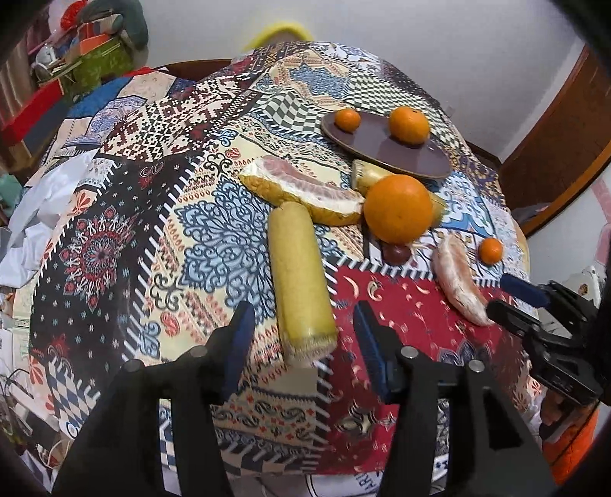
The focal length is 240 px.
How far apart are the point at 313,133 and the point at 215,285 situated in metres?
0.219

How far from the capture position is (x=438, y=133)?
381mm

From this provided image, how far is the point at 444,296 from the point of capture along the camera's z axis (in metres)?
0.187

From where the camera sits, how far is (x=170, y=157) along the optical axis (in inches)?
8.13

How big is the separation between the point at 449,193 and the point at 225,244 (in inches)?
11.03

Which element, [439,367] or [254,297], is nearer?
[439,367]

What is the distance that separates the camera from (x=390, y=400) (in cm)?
6.3

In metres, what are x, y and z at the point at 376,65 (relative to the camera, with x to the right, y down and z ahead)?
(0.186, -0.478, 0.464)

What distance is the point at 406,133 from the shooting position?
11.67 inches

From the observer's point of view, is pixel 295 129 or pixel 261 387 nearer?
pixel 261 387

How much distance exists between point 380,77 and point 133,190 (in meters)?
0.579

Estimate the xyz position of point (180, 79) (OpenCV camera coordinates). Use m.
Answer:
(-0.455, -0.613, 0.611)

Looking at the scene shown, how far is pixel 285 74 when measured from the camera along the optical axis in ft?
1.175

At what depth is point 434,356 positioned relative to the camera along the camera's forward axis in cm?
15.1

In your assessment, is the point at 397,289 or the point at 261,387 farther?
the point at 397,289

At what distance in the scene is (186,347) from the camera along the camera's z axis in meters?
0.131

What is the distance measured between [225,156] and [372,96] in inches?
14.27

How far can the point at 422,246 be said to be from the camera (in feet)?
0.714

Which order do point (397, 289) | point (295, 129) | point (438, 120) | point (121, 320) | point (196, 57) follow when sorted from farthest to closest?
point (196, 57) > point (438, 120) > point (295, 129) > point (397, 289) > point (121, 320)

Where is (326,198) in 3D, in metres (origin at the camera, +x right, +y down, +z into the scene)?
(0.018, -0.043, 0.198)

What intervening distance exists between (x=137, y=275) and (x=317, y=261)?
0.426 feet

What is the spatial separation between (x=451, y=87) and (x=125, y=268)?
190.0 cm

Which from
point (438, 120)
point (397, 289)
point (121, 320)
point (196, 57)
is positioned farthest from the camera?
point (196, 57)
